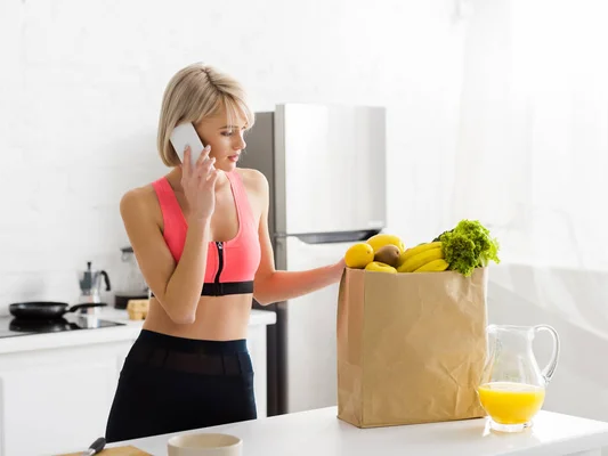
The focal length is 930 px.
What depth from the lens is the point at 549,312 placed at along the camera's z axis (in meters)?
3.96

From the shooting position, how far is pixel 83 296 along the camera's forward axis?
3.58 meters

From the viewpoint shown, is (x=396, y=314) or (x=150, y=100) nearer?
(x=396, y=314)

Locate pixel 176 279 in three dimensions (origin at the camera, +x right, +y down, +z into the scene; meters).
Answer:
(-0.27, 0.11, 2.00)

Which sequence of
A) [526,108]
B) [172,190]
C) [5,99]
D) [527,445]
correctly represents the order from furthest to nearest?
[526,108] → [5,99] → [172,190] → [527,445]

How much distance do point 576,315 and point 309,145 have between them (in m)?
1.30

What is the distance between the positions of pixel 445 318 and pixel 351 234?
2.12 metres

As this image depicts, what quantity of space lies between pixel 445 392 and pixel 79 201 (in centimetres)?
223

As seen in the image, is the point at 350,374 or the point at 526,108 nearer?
the point at 350,374

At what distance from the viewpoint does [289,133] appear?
3640mm

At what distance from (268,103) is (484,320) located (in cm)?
246

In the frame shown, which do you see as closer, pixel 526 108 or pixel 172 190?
pixel 172 190

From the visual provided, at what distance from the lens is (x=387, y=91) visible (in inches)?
180

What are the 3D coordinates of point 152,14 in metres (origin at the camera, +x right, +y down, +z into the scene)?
(-0.62, -0.87, 3.82)

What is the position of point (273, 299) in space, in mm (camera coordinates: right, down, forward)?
(-76, 175, 2294)

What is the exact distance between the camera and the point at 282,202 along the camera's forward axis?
144 inches

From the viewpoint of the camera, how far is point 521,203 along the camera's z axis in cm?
414

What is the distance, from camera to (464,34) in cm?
469

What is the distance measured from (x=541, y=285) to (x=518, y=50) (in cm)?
107

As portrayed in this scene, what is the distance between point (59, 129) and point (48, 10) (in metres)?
0.45

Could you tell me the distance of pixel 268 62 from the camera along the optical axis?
4.15m

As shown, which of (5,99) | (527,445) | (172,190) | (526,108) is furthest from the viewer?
(526,108)

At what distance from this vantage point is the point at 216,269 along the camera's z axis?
2.10 m
